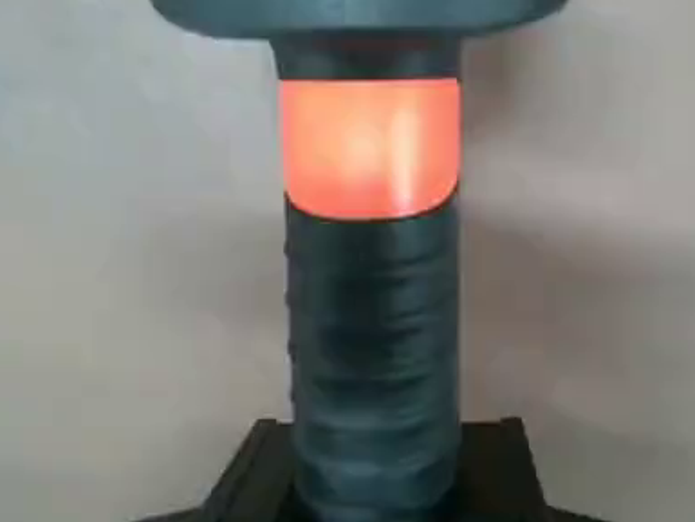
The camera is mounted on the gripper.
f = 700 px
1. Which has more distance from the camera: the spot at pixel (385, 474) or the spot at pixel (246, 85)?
The spot at pixel (246, 85).
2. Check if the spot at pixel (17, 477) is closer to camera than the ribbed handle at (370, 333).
Nope.
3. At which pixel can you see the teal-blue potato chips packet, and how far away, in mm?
No teal-blue potato chips packet in view, so I can't say.
